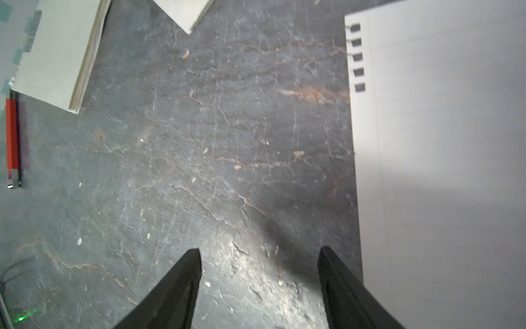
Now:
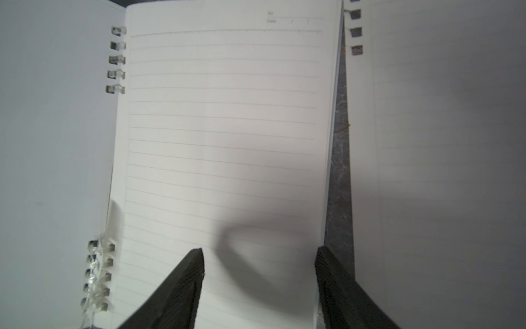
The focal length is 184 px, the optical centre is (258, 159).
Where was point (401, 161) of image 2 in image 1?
[423, 206]
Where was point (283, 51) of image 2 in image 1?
[304, 103]
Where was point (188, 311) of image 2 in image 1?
on the gripper
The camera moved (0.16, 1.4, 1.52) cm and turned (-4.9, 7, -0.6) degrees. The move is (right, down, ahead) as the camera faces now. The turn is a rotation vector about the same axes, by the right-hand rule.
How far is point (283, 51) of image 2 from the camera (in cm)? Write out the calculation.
In image 1: (304, 103)
Lens distortion: small, but non-square pixels can throw off triangulation
Depth by eye ≈ 11.1 cm
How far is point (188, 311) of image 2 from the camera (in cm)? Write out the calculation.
In image 1: it moves with the camera, so can't triangulate
Depth by eye ≈ 8.1 cm
